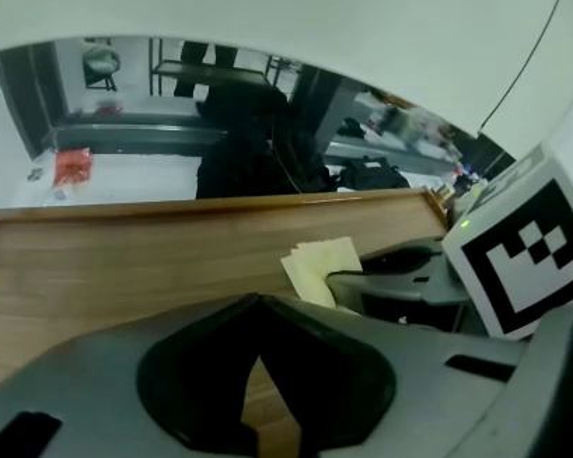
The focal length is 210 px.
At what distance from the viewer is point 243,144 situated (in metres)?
0.506

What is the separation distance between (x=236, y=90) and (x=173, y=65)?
568 millimetres

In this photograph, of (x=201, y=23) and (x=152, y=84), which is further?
(x=152, y=84)

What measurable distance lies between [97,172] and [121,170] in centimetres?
6.9

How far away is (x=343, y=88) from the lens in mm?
496

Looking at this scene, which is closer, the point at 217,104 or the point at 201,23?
the point at 201,23

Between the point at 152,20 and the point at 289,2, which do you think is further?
the point at 289,2

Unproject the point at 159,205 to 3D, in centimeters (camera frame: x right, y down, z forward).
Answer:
(-11.4, -1.9, 16.8)

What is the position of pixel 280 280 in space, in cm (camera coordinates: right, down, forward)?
(-0.5, 4.8, 19.6)

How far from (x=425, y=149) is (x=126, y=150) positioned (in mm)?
1737

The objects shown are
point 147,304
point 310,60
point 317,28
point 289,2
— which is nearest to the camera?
point 147,304

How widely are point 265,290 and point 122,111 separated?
865mm

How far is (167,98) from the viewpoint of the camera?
0.723 metres

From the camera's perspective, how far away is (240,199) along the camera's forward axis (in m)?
0.205

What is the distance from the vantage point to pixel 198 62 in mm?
917

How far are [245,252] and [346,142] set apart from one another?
34.45 inches

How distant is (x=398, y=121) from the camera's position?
1216 millimetres

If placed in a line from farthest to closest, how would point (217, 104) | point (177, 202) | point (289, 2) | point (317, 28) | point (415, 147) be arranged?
point (415, 147)
point (217, 104)
point (317, 28)
point (289, 2)
point (177, 202)

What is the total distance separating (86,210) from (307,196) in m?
0.225

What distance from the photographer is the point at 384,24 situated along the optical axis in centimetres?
32.3

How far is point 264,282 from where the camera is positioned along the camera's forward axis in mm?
189

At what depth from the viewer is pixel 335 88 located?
0.502m

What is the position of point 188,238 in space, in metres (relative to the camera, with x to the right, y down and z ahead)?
(-0.087, 0.011, 0.178)
